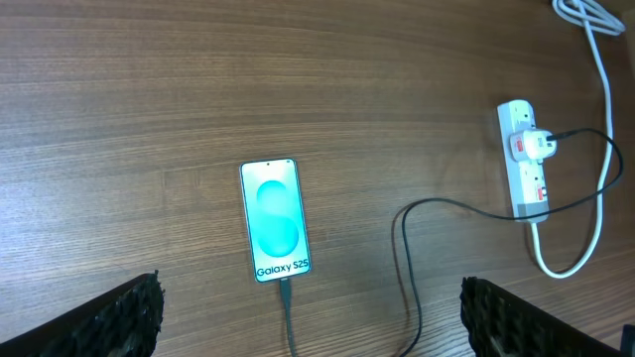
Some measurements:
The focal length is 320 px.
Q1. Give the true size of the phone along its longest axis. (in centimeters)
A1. 14.5 cm

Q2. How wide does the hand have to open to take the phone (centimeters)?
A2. 7.0 cm

